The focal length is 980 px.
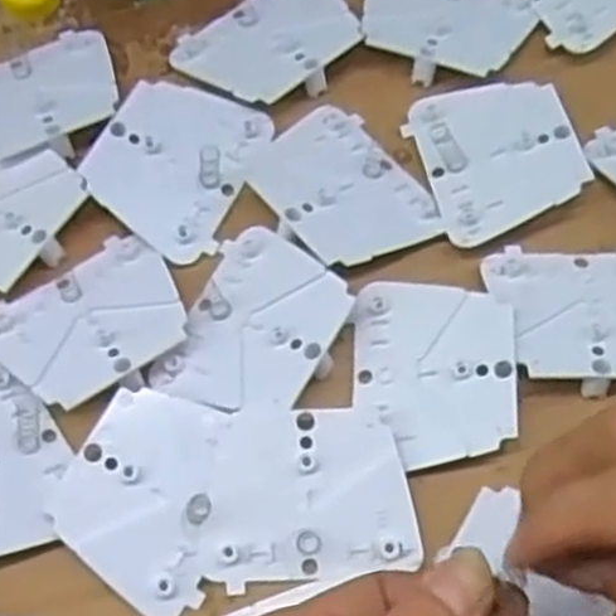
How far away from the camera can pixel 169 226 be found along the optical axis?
427mm

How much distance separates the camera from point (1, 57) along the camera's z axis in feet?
1.552

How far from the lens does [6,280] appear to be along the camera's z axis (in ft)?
1.341

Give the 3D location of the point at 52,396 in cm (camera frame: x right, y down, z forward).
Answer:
(-10.2, 3.5, 38.5)

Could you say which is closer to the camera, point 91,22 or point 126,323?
point 126,323

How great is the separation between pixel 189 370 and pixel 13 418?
73 millimetres

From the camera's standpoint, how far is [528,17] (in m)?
0.473

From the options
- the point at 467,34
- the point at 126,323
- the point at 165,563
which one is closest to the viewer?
the point at 165,563

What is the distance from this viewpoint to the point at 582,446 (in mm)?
261

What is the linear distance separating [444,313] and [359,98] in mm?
118

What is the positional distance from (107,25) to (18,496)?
241 mm

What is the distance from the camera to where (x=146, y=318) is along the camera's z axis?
0.403 m

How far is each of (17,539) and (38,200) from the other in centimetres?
14.9

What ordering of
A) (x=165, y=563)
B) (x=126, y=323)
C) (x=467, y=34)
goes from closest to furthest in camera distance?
(x=165, y=563) → (x=126, y=323) → (x=467, y=34)

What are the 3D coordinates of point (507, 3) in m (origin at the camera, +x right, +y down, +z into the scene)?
(0.094, -0.144, 0.478)

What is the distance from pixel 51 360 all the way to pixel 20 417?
26mm

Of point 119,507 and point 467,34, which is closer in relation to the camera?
point 119,507

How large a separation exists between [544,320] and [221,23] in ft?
0.700

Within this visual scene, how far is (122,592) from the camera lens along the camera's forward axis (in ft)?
1.165

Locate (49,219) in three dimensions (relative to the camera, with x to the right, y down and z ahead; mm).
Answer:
(-111, -38, 419)

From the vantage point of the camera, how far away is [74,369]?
0.391 metres

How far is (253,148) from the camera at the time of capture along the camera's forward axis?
1.455 feet
